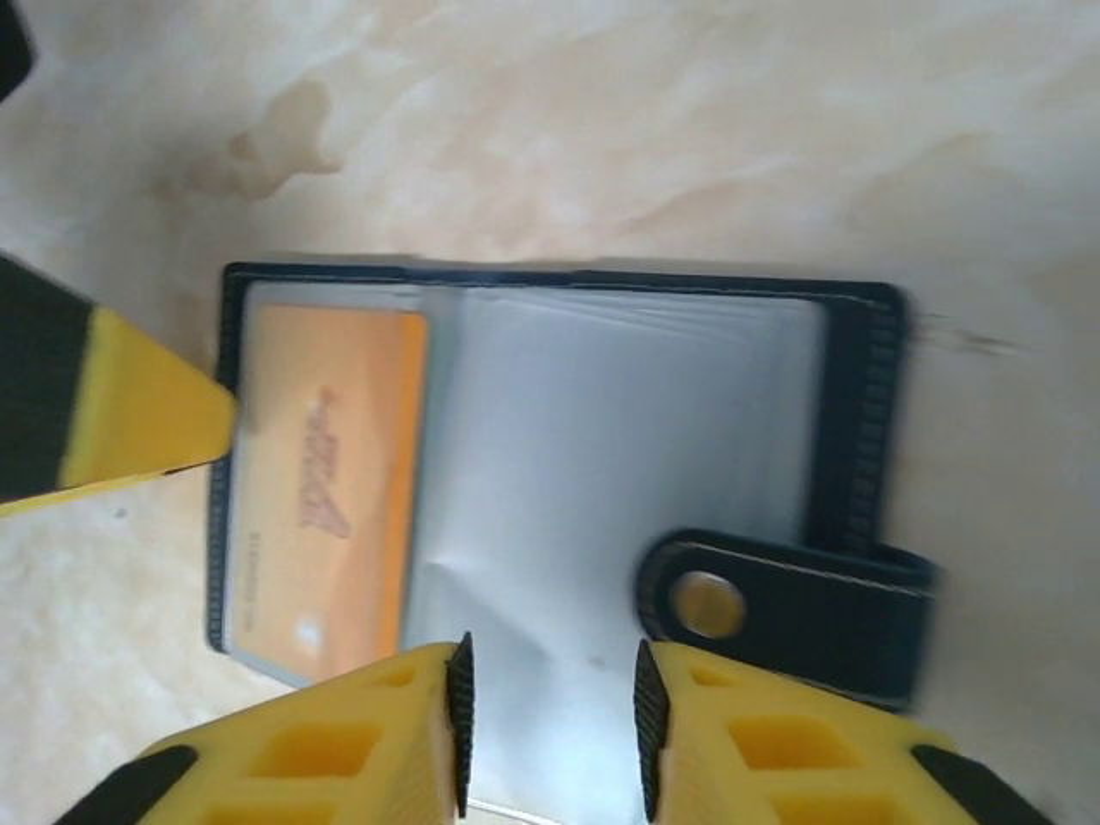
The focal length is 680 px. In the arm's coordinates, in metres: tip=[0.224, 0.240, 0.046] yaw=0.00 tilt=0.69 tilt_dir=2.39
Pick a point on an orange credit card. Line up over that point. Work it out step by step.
Orange credit card: pixel (334, 373)
Spot straight below the gripper: (641, 619)
Error right in the picture ≈ -0.073 m
Error up in the picture ≈ 0.046 m
Picture right, in the arm's axes = (cos(yaw), sin(yaw)) = (cos(0.00), sin(0.00)) = (1.000, 0.000)
Picture up, in the arm's axes = (-sin(yaw), cos(yaw)) = (0.000, 1.000)
Move = error right × picture right + error up × picture up = -0.073 × (1.000, 0.000) + 0.046 × (0.000, 1.000) = (-0.073, 0.046) m
New position = tip + move = (0.224, 0.240) + (-0.073, 0.046) = (0.151, 0.286) m
Length of the move = √((-0.073)² + 0.046²) = 0.086 m
Already lined up (within 0.02 m)? 0.086 ≥ 0.02, so no
